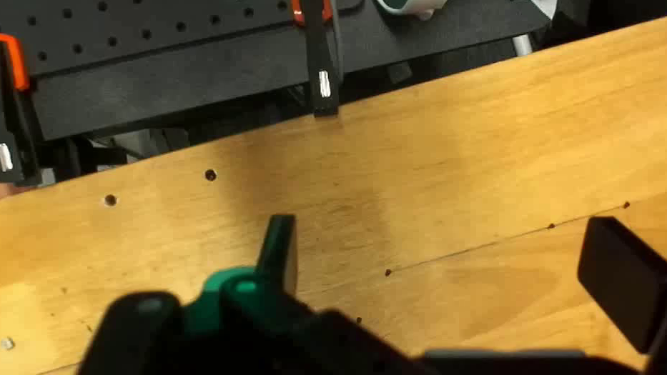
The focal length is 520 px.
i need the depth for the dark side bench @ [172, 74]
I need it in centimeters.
I'd say 44.7 cm.
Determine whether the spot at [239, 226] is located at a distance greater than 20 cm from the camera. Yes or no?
yes
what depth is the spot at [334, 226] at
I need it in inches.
Somewhere near 17.3 in.
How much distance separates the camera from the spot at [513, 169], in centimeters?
Approximately 44.5 cm.
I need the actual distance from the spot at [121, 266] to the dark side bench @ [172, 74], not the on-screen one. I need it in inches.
Looks like 6.5 in.
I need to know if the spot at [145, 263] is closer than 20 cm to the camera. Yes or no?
no
